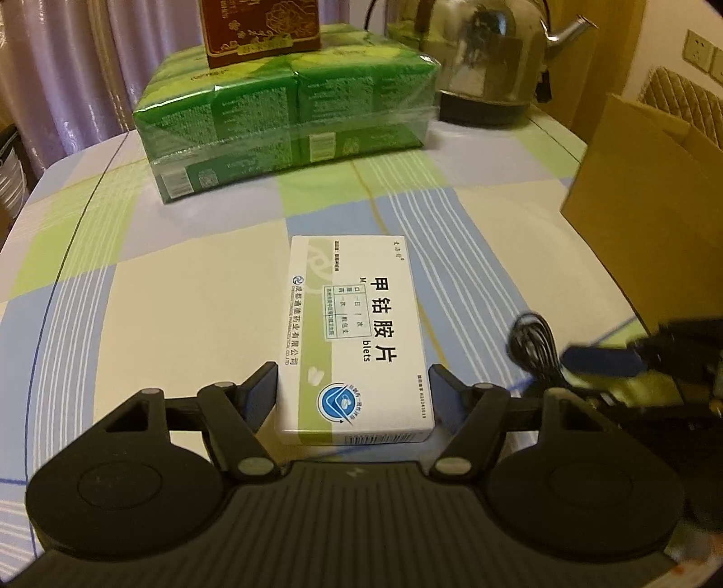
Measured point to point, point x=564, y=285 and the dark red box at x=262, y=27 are 13.0in apart.
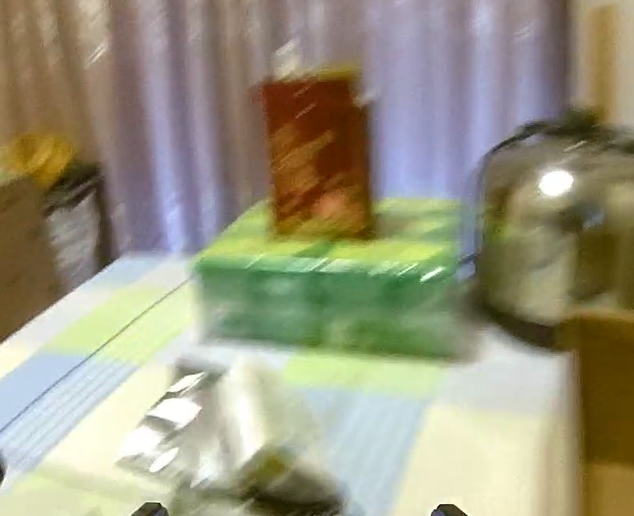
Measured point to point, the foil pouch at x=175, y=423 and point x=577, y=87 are 50.4in apart.
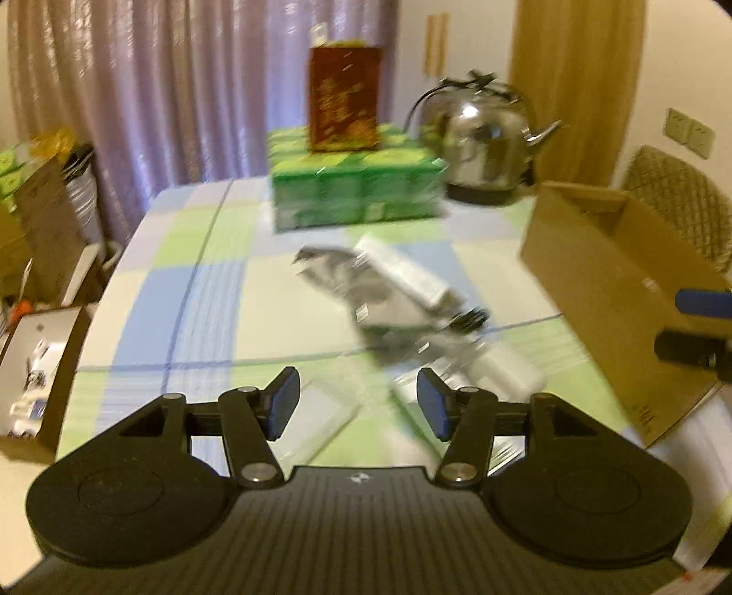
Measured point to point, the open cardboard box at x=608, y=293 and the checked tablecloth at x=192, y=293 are 19.0in apart.
